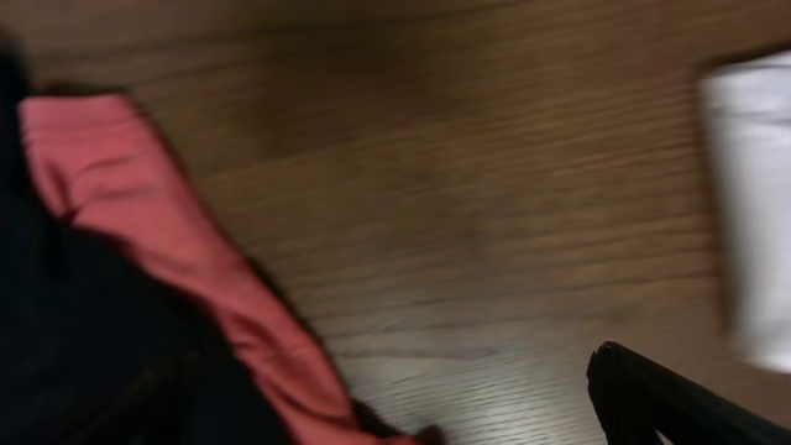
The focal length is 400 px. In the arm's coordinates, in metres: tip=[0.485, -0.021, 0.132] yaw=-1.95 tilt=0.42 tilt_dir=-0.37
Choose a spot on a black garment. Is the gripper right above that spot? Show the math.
Black garment: at (78, 313)
Spot straight below the gripper: (397, 272)
Error right in the image ≈ -0.177 m
Error up in the image ≈ -0.022 m
Image right, in the arm's axes = (cos(yaw), sin(yaw)) = (cos(-1.95), sin(-1.95)) = (-0.370, -0.929)
Image up, in the arm's axes = (-sin(yaw), cos(yaw)) = (0.929, -0.370)
Move = error right × image right + error up × image up = -0.177 × (-0.370, -0.929) + (-0.022) × (0.929, -0.370) = (0.045, 0.173) m
Goal = tip + move = (0.485, -0.021) + (0.045, 0.173) = (0.530, 0.152) m
Distance to move = √(0.045² + 0.173²) = 0.179 m
Lined up (within 0.02 m)? 0.179 ≥ 0.02, so no
